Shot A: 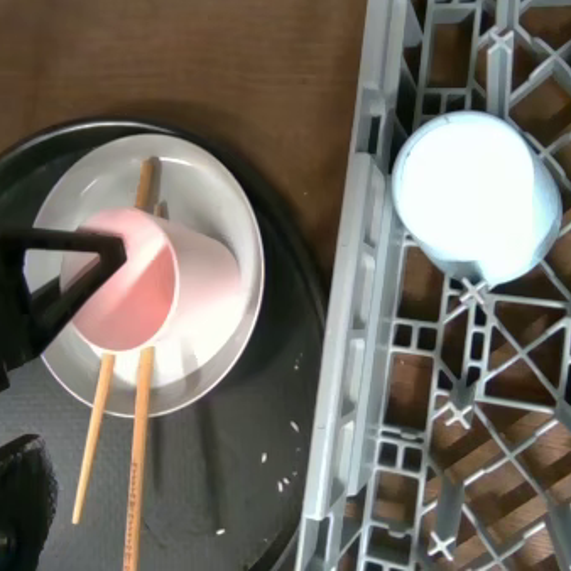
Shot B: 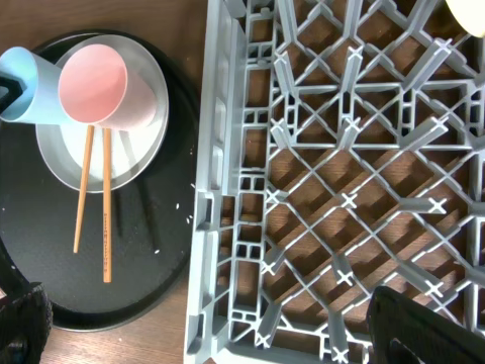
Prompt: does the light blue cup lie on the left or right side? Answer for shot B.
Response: left

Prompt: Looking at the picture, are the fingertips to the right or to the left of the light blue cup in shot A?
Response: left

